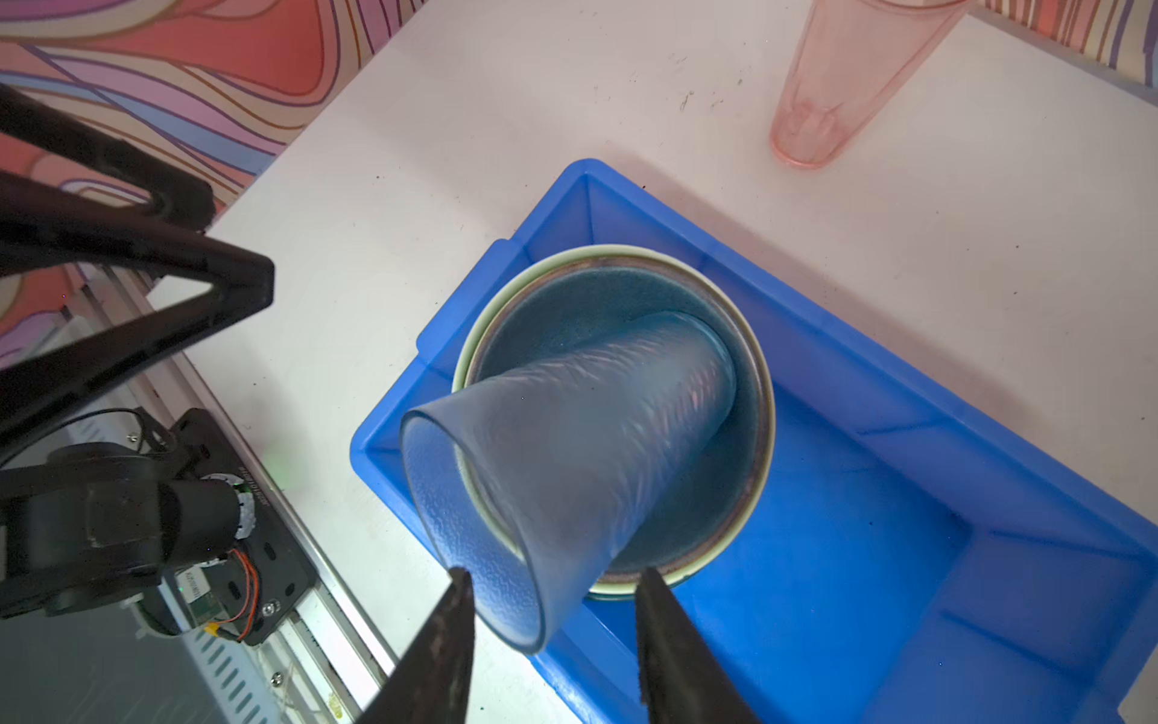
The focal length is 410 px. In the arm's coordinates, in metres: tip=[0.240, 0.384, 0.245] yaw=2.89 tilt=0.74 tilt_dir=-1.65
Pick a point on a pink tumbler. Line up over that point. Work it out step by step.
Pink tumbler: pixel (866, 41)
Where the gripper would land: (560, 575)
Offset right in the image ≈ 0.168 m
Offset up in the image ≈ 0.253 m
Image right, in the arm's axes = (cos(yaw), sin(yaw)) = (cos(2.89), sin(2.89)) = (-0.969, 0.249)
Image up, in the arm's axes = (-sin(yaw), cos(yaw)) = (-0.249, -0.969)
Move = offset right * image right + offset up * image up = 0.168 * (-0.969, 0.249) + 0.253 * (-0.249, -0.969) = (-0.226, -0.203) m
Target = tip + move = (0.240, 0.384) + (-0.226, -0.203) = (0.014, 0.181) m
Length of the move = sqrt((-0.226)^2 + (-0.203)^2) = 0.304 m
Lined up before moving (within 0.02 m)? 0.304 >= 0.02, so no
